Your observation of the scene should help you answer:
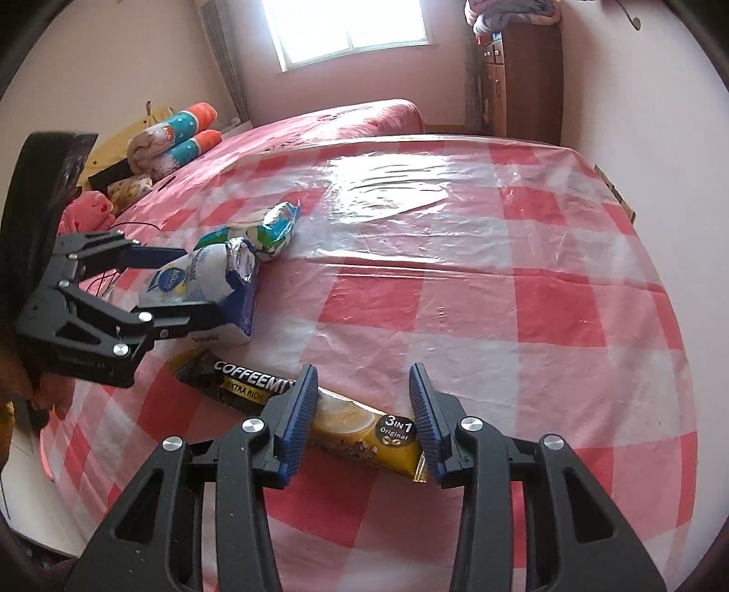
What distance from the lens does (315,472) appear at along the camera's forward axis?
10.9 cm

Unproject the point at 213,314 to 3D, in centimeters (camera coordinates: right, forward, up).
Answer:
(-8.9, 14.6, -0.7)

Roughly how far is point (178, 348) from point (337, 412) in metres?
0.146

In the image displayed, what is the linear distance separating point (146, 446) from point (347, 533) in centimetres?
14.3

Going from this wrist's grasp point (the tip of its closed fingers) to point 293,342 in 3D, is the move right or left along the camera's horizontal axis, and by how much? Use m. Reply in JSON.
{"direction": "left", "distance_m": 0.044}

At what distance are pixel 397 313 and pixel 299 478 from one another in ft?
0.334

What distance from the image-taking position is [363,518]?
9.2 cm

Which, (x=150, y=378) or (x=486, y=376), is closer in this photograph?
(x=486, y=376)

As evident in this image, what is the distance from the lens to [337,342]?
154 mm

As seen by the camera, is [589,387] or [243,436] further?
[589,387]

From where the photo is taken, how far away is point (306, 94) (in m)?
2.106

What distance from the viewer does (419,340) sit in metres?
0.144

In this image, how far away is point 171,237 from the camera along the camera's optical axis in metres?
0.309

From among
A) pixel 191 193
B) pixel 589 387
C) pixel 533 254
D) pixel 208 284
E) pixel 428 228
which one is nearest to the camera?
pixel 589 387

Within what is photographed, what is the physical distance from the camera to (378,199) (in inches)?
9.62

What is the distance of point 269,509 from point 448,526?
80mm

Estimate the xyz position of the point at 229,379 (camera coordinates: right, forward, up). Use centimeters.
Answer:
(-7.4, 13.4, -4.2)

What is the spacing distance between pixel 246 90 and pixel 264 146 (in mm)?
2162

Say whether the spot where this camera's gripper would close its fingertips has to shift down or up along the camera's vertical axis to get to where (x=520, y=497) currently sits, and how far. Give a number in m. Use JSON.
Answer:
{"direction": "down", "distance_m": 0.045}

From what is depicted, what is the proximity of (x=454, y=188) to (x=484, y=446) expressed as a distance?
22.8 cm

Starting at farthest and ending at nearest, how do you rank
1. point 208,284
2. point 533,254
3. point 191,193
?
point 191,193 > point 533,254 > point 208,284

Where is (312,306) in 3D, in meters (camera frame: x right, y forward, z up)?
(-0.034, 0.175, -0.003)

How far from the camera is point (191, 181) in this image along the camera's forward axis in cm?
95.1

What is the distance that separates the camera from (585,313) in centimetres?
12.8

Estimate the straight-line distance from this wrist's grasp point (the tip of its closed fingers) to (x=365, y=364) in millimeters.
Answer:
13

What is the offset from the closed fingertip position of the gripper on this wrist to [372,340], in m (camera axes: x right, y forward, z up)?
(0.002, 0.020, 0.016)
